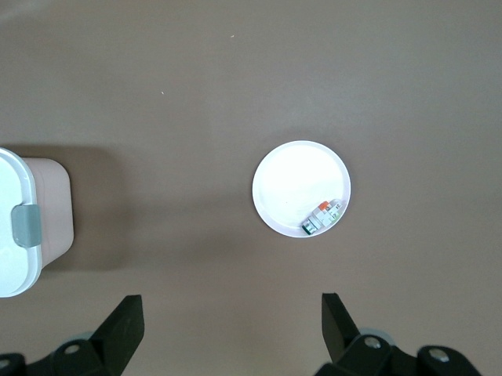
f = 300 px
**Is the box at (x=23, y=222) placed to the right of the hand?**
Nope

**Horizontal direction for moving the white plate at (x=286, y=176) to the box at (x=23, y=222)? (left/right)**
Left

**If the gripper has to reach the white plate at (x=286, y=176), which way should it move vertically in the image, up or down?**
Up

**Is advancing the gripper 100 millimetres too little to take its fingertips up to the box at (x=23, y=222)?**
Yep

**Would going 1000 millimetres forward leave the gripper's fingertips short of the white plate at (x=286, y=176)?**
Nope

